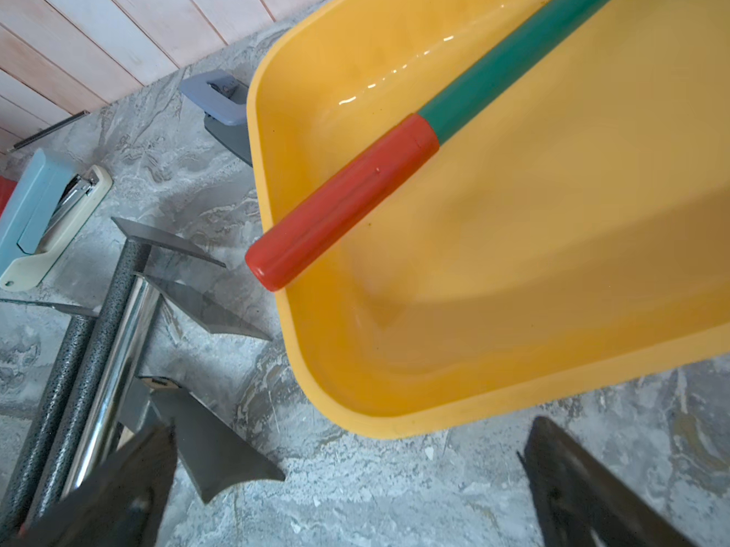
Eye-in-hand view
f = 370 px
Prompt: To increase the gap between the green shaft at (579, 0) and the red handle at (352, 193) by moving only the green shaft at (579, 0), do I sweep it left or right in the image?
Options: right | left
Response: right

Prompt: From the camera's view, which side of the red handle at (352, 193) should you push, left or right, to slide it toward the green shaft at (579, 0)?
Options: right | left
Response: left

